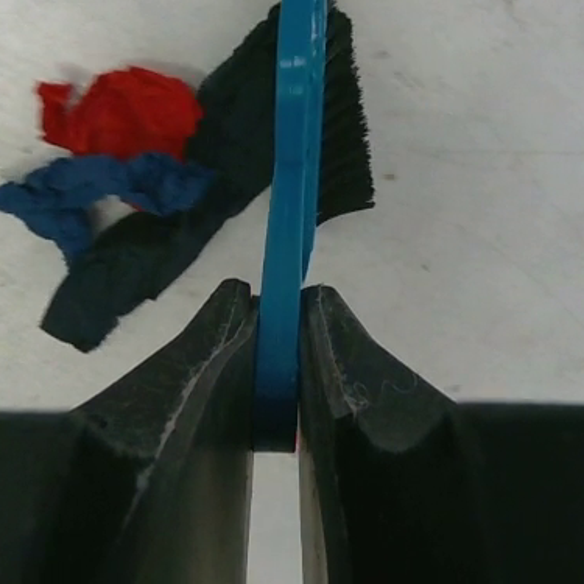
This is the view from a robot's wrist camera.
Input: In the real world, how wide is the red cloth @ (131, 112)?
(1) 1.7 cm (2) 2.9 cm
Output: 2
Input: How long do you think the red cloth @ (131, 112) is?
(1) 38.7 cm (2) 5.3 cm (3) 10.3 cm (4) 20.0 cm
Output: 2
